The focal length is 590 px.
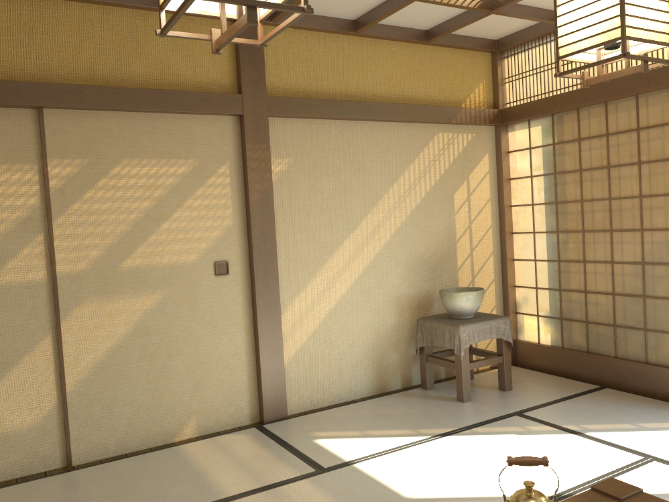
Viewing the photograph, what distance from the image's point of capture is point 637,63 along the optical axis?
171 inches

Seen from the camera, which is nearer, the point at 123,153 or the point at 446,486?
the point at 446,486

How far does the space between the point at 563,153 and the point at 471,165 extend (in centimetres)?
79

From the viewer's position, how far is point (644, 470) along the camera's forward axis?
3166mm

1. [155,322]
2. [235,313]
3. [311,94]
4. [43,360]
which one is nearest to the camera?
[43,360]

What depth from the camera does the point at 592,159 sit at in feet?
15.6

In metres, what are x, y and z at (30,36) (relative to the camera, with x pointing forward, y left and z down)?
(3.60, 1.84, -1.30)

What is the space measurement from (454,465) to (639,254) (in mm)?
2281

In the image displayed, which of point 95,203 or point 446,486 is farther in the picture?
point 95,203

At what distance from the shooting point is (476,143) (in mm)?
5395

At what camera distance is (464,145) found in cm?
532

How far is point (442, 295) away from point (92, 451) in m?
2.74

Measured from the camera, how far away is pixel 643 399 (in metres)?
4.32

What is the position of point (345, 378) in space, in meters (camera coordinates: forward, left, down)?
(4.73, -0.09, 1.01)

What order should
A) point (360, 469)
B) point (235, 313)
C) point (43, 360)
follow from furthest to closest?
point (235, 313), point (43, 360), point (360, 469)

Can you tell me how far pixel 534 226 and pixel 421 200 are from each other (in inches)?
42.8

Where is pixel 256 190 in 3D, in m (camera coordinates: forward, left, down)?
(4.25, 0.56, -0.43)

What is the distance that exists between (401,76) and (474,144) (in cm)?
96

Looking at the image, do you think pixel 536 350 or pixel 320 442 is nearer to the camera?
pixel 320 442

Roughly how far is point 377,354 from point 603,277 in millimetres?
1915

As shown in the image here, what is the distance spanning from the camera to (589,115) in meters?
4.74

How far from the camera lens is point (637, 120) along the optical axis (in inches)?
173

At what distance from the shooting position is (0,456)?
11.7 feet
